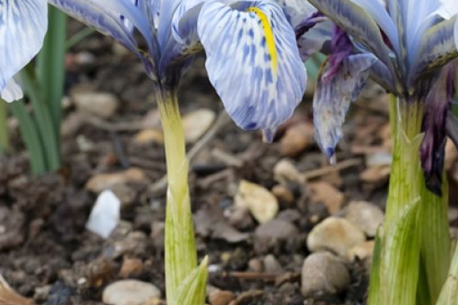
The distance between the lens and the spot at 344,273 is 454 millimeters.
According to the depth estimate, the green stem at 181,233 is 395 millimeters from the camera.
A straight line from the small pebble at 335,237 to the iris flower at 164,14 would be 123 millimeters long.
